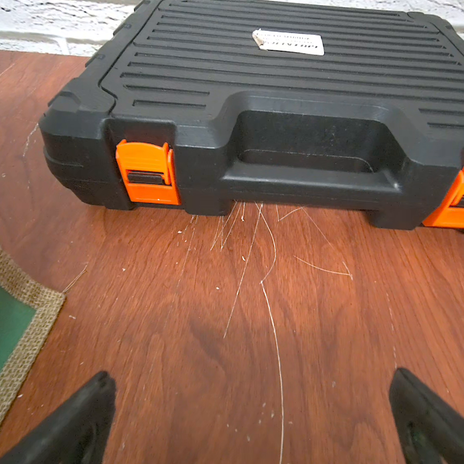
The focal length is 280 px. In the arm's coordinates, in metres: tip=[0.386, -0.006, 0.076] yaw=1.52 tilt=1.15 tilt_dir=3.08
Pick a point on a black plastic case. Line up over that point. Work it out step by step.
Black plastic case: pixel (359, 127)
Going straight down, the gripper lands at: (255, 418)
Offset right in the picture ≈ 0.072 m
Offset up in the picture ≈ 0.162 m
Picture right, in the arm's axes = (cos(yaw), sin(yaw)) = (cos(1.52), sin(1.52)) = (0.051, 0.999)
Picture up, in the arm's axes = (-sin(yaw), cos(yaw)) = (-0.999, 0.051)
Move = offset right * picture right + offset up * picture up = 0.072 * (0.051, 0.999) + 0.162 * (-0.999, 0.051) = (-0.158, 0.080) m
Target = tip + move = (0.386, -0.006) + (-0.158, 0.080) = (0.228, 0.074) m
Distance to move = sqrt((-0.158)^2 + 0.080^2) = 0.177 m
Already lined up (within 0.02 m)? 0.177 >= 0.02, so no
